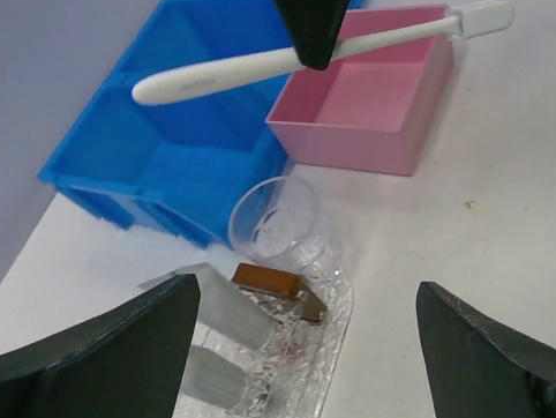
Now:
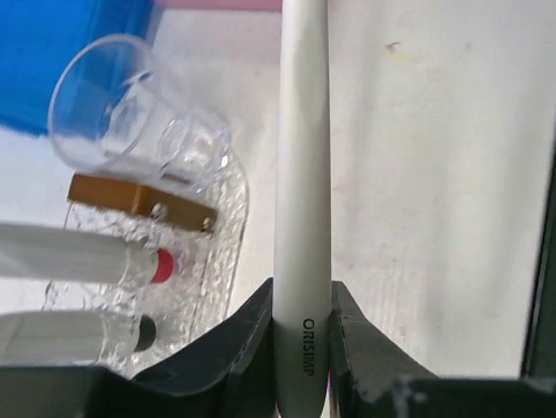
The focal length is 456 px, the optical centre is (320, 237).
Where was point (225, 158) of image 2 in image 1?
[337, 271]
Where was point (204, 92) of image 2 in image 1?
[322, 223]
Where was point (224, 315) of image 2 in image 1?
[325, 393]
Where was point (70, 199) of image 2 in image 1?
[234, 281]
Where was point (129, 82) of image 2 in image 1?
[277, 209]
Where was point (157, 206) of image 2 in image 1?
[300, 292]
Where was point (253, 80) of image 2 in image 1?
[362, 217]
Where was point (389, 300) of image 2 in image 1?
hidden
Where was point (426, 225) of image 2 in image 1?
hidden
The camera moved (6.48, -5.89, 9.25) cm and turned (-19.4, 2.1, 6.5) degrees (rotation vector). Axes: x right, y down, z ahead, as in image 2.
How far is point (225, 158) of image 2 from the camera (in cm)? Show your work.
Same point in image 1: (337, 271)
Lens distortion: small
Corrected for the turn = (337, 271) rotated by (19.4, -2.1, -6.5) degrees = (315, 113)
Disparity in x = 315 - 225 = 90 px
Pixels from centre = 315 - 320 = -5 px
Depth = (focal length · move right - pixels from centre · move ahead) / disparity = (456 · 6.48 - (-5) · 9.25) / 90 = (2954.88 - (-46.25)) / 90 = 3001.13 / 90 = 33.3 cm
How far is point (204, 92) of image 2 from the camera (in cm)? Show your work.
Same point in image 1: (322, 223)
Lens distortion: small
Corrected for the turn = (322, 223) rotated by (19.4, -2.1, -6.5) degrees = (294, 62)
Disparity in x = 294 - 204 = 90 px
Pixels from centre = 294 - 320 = -26 px
Depth = (focal length · move right - pixels from centre · move ahead) / disparity = (456 · 6.48 - (-26) · 9.25) / 90 = (2954.88 - (-240.5)) / 90 = 3195.38 / 90 = 35.5 cm
